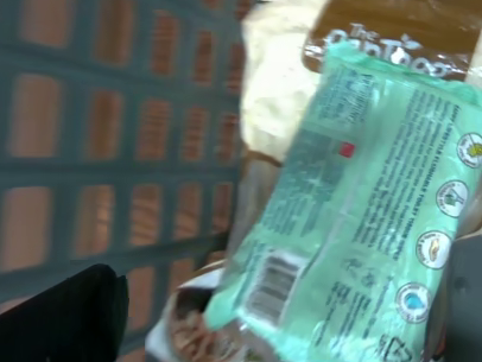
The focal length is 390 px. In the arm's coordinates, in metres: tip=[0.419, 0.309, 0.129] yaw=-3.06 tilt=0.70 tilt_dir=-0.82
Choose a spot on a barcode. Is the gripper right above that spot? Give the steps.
Barcode: pixel (281, 264)
Going straight down, the gripper lands at: (359, 254)
Error right in the image ≈ -0.028 m
Error up in the image ≈ -0.006 m
Image right, in the arm's axes = (cos(yaw), sin(yaw)) = (cos(-3.06), sin(-3.06)) = (-0.997, -0.082)
Image up, in the arm's axes = (-sin(yaw), cos(yaw)) = (0.082, -0.997)
Move = error right × image right + error up × image up = -0.028 × (-0.997, -0.082) + (-0.006) × (0.082, -0.997) = (0.027, 0.008) m
New position = tip + move = (0.419, 0.309) + (0.027, 0.008) = (0.446, 0.317) m
Length of the move = √(0.027² + 0.008²) = 0.028 m
Lined up (within 0.02 m)? 0.028 ≥ 0.02, so no
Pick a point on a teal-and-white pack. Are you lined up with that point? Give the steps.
Teal-and-white pack: pixel (329, 285)
Going straight down, the gripper lands at: (359, 254)
Error right in the image ≈ -0.010 m
Error up in the image ≈ -0.012 m
Image right, in the arm's axes = (cos(yaw), sin(yaw)) = (cos(-3.06), sin(-3.06)) = (-0.997, -0.082)
Image up, in the arm's axes = (-sin(yaw), cos(yaw)) = (0.082, -0.997)
Move = error right × image right + error up × image up = -0.010 × (-0.997, -0.082) + (-0.012) × (0.082, -0.997) = (0.009, 0.013) m
New position = tip + move = (0.419, 0.309) + (0.009, 0.013) = (0.428, 0.322) m
Length of the move = √(0.009² + 0.013²) = 0.016 m
Lined up (within 0.02 m)? 0.016 < 0.02, so yes
